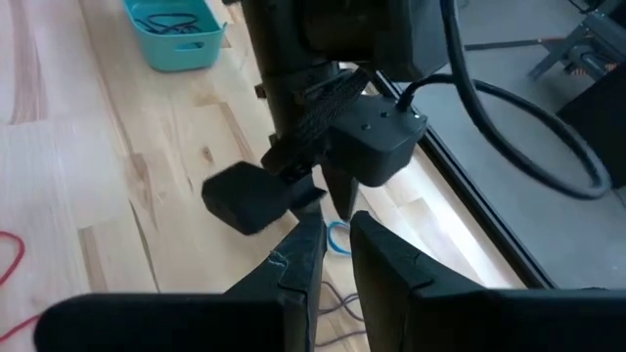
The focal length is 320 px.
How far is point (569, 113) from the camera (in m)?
2.080
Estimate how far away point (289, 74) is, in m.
0.205
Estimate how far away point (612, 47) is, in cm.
216.3
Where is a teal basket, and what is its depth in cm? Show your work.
Pixel: (174, 39)
Opposite edges: (136, 36), (222, 36)
Size in pixels = 222 - 136 = 86 px
Real size ≈ 9.2 cm
Distance = focal length · real size / size in pixels = 320 · 9.2 / 86 = 34.2 cm
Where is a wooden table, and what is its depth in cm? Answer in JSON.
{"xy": [68, 137], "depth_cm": 31.0}
